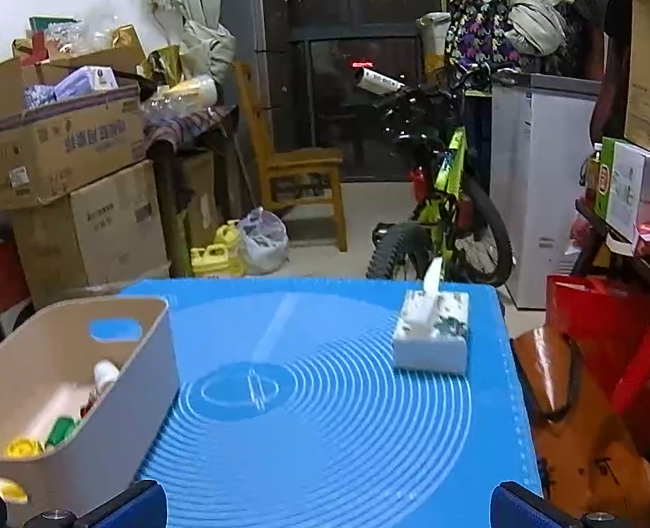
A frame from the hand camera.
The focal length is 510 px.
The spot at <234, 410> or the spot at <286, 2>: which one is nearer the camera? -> The spot at <234, 410>.
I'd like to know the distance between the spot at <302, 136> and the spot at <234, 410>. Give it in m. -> Estimated: 2.98 m.
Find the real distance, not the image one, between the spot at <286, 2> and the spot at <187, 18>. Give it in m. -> Around 1.25 m.
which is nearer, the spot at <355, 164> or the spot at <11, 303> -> That's the spot at <11, 303>.
